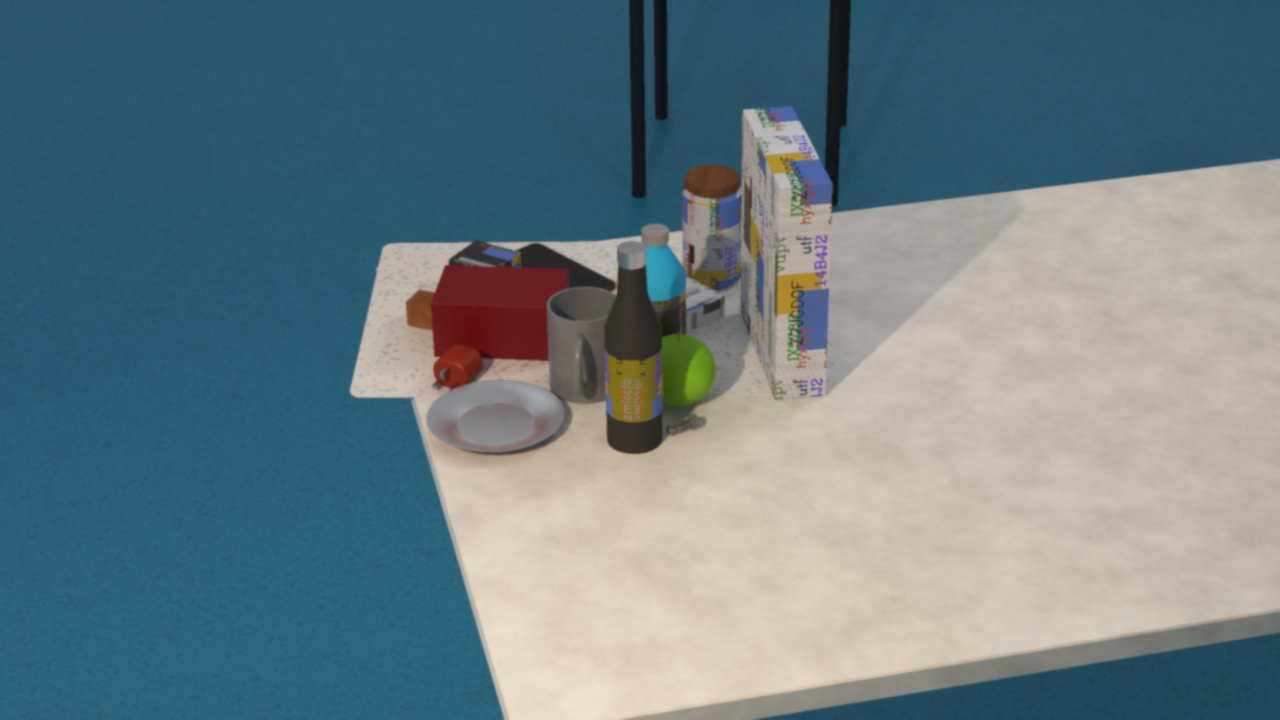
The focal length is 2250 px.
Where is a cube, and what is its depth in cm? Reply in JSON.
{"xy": [420, 310], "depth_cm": 261.2}
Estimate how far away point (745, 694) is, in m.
2.035
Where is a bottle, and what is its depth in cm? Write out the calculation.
Position in the image: (633, 359)
Edge pixels: (605, 347), (661, 347)
Apparent size = 661 − 605 = 56 px
Physical size ≈ 5.8 cm
Depth = focal length × physical size / apparent size = 2250 × 5.8 / 56 = 233.0 cm
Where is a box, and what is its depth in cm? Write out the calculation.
Position in the image: (785, 251)
Edge pixels: (784, 398), (788, 106)
Apparent size = √((788 − 784)² + (398 − 106)²) = 292 px
Physical size ≈ 32.7 cm
Depth = focal length × physical size / apparent size = 2250 × 32.7 / 292 = 252.0 cm
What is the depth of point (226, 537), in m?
3.451
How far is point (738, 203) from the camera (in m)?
2.652
